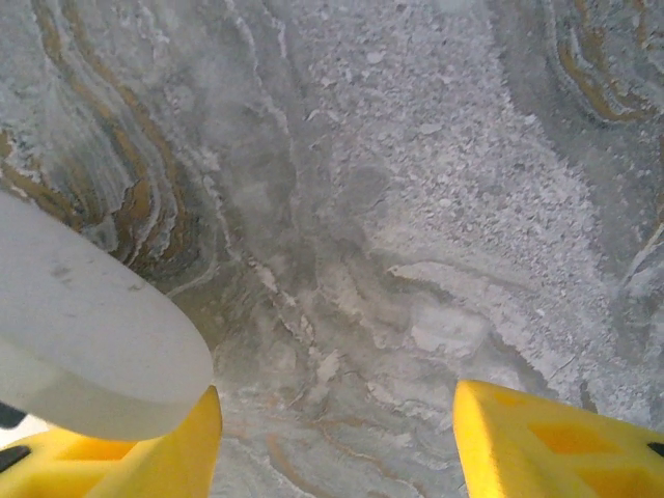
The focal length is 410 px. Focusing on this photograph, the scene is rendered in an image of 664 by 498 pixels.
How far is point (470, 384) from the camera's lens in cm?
8.7

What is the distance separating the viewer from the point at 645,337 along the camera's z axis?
0.444ft

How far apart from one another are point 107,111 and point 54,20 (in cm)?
2.1

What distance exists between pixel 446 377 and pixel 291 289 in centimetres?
5.6

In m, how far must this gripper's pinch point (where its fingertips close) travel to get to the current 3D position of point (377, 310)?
0.03

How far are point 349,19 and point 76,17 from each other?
6.2cm

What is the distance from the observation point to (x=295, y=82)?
0.326 feet

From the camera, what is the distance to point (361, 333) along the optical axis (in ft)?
0.38

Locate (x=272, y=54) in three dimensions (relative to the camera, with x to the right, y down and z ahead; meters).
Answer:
(-0.015, -0.047, 0.097)

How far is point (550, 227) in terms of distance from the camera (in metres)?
0.12

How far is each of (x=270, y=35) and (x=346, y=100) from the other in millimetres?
23

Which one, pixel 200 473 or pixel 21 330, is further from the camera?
pixel 200 473

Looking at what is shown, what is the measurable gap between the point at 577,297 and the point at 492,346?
3.2 centimetres

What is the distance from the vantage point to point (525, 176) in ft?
0.38

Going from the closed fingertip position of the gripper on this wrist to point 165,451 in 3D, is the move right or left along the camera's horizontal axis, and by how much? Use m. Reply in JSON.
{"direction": "left", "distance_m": 0.029}

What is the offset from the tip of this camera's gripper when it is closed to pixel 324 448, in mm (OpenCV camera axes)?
(-4, 25, 29)

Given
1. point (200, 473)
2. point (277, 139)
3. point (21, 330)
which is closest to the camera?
point (21, 330)

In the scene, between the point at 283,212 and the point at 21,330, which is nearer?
the point at 21,330

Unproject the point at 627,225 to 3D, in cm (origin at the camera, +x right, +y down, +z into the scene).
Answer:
(9.1, -0.7, 12.5)

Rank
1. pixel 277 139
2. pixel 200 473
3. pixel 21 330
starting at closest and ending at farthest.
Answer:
pixel 21 330
pixel 200 473
pixel 277 139

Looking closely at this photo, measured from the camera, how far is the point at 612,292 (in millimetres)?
129

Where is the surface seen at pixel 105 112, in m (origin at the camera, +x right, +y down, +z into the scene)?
(-0.053, -0.032, 0.093)

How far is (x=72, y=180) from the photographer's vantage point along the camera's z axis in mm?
95

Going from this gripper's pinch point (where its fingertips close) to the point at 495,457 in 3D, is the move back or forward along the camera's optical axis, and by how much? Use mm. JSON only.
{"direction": "back", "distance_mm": 21}

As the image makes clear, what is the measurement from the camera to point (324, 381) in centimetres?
11.8

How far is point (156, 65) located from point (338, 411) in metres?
0.10

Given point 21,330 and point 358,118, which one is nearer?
point 21,330
